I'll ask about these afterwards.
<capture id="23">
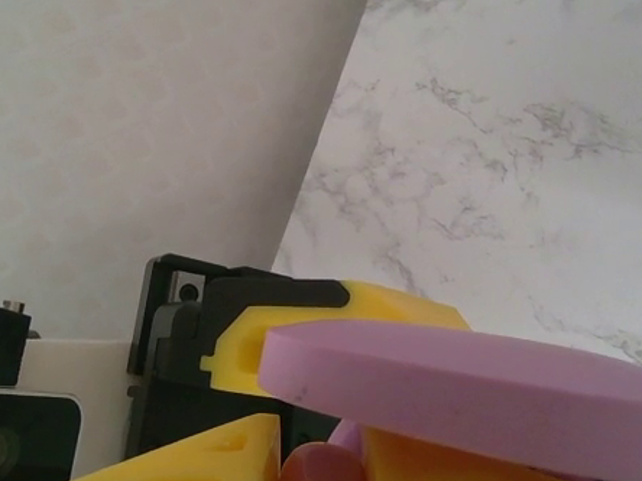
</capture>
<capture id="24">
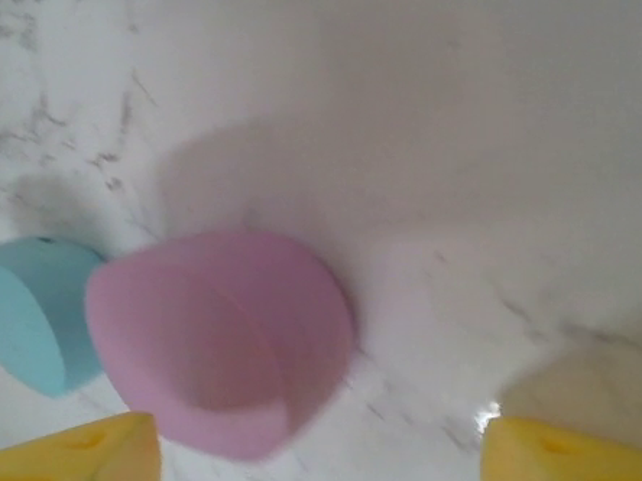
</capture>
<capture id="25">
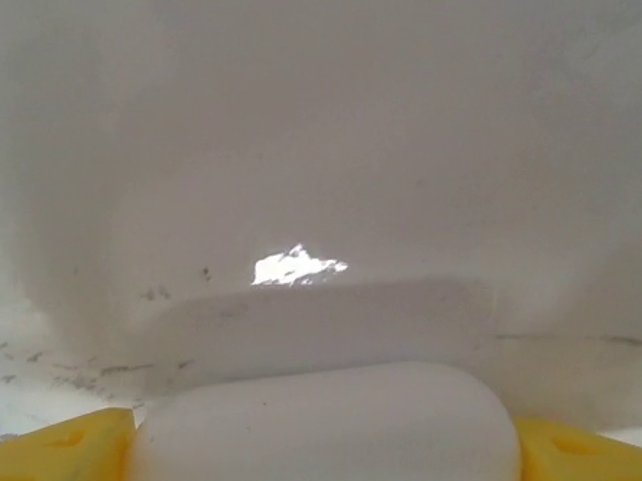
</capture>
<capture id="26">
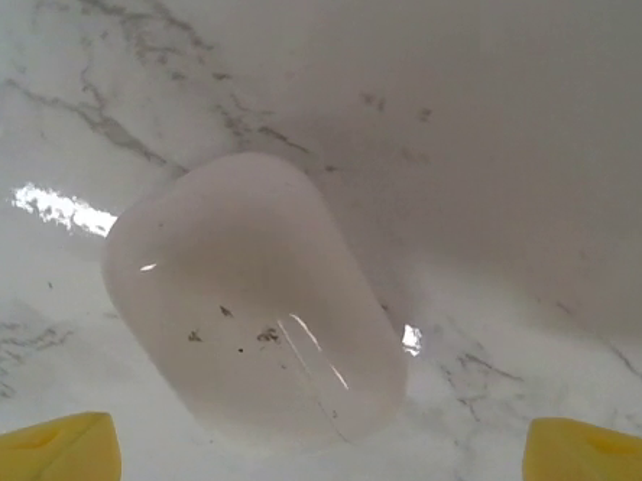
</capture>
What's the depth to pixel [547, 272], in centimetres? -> Somewhere near 10.9cm.
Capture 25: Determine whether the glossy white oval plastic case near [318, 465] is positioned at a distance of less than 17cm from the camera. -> yep
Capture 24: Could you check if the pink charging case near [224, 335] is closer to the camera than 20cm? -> yep
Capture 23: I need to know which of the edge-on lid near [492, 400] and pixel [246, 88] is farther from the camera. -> That's pixel [246, 88].
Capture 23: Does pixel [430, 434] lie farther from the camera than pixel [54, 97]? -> nope
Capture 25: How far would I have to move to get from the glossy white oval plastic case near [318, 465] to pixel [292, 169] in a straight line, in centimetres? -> 4.1cm
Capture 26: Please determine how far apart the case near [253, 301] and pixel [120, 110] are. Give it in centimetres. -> Straight line: 4.5cm.
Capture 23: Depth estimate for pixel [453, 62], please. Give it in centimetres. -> Depth: 52.4cm.
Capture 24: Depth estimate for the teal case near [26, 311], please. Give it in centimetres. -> Maybe 14.4cm.
